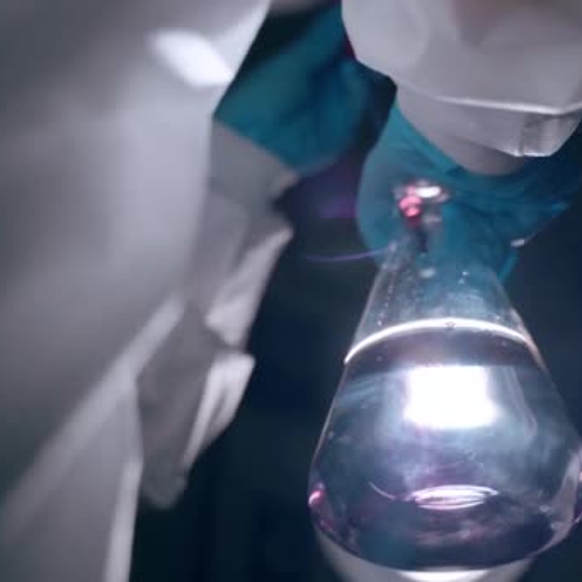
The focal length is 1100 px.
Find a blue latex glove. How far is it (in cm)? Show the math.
Location: (470, 196)
Edges: (361, 181), (562, 210)
Span in the image = sqrt((562 - 361)^2 + (210 - 181)^2) = 203 px
Actual span: about 9.4 cm
Depth = focal length * actual span / span in the image = 1100 * 9.4 / 203 = 50.9 cm
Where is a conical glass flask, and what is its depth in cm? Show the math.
Location: (445, 421)
Edges: (417, 182), (462, 567)
Span in the image = sqrt((462 - 417)^2 + (567 - 182)^2) = 388 px
Actual span: about 15.6 cm
Depth = focal length * actual span / span in the image = 1100 * 15.6 / 388 = 44.2 cm
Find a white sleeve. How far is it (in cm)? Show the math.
Location: (211, 313)
Edges: (160, 504), (259, 150)
Span in the image = sqrt((259 - 160)^2 + (504 - 150)^2) = 368 px
Actual span: about 16.2 cm
Depth = focal length * actual span / span in the image = 1100 * 16.2 / 368 = 48.4 cm
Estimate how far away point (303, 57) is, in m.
0.507
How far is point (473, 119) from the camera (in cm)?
43.7
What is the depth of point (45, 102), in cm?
34.1
